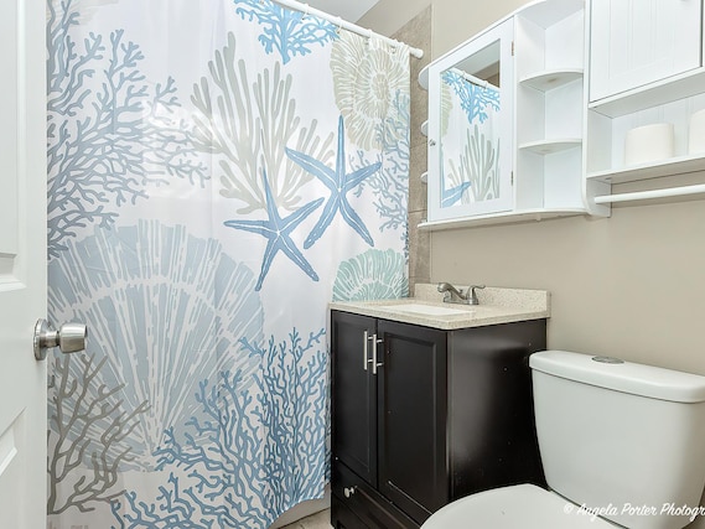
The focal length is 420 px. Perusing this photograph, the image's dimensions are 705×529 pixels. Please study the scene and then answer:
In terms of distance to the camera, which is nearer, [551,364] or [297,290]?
[551,364]

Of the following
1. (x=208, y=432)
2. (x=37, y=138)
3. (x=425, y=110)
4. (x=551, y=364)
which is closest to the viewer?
(x=37, y=138)

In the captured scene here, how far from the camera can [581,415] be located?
3.70ft

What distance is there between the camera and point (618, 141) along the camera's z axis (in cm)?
129

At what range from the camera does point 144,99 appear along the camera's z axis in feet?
4.52

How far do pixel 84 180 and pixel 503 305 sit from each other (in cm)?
152

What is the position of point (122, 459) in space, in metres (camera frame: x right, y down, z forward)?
(-0.76, 0.64, 1.36)

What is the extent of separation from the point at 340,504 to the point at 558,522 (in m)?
0.96

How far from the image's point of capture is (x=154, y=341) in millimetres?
1403

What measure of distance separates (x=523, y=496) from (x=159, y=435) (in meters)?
1.16

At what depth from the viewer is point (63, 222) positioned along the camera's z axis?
4.23ft

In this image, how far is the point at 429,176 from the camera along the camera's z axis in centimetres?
184

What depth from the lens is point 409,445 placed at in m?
1.38

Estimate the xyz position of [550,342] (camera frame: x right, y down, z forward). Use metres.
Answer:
(0.70, 0.28, 1.47)

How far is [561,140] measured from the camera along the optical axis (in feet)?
4.32

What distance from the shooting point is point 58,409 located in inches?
50.9

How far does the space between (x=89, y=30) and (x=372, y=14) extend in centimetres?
155

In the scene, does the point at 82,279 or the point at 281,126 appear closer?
the point at 82,279

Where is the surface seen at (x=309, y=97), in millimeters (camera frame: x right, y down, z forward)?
(-180, -693, 1720)

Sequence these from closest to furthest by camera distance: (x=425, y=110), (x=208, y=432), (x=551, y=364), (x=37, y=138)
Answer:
(x=37, y=138) < (x=551, y=364) < (x=208, y=432) < (x=425, y=110)

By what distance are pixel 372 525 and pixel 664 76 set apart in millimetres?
1695

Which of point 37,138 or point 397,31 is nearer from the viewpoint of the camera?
point 37,138

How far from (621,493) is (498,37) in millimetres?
1449
